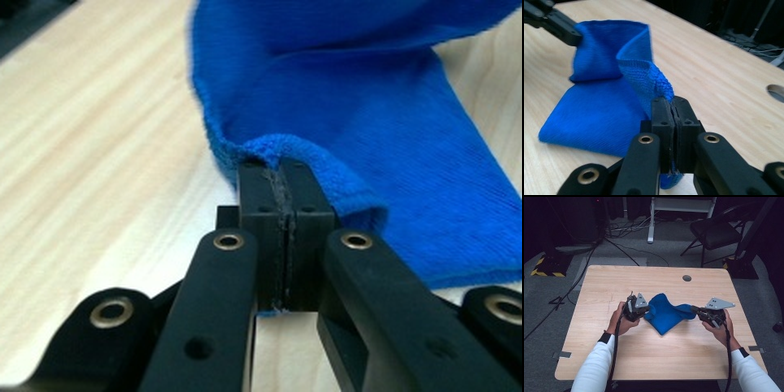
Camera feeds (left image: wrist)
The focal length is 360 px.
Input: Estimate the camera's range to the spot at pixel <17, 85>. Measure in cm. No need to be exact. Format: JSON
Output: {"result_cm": 30}
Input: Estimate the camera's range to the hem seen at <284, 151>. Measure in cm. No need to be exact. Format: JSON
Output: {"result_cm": 14}
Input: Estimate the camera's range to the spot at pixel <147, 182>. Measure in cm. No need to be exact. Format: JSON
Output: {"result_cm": 22}
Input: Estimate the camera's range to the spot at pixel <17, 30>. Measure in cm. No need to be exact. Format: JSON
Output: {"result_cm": 168}
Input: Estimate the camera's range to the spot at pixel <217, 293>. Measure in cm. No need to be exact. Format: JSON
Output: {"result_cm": 6}
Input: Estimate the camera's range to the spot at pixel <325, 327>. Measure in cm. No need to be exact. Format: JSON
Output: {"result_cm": 9}
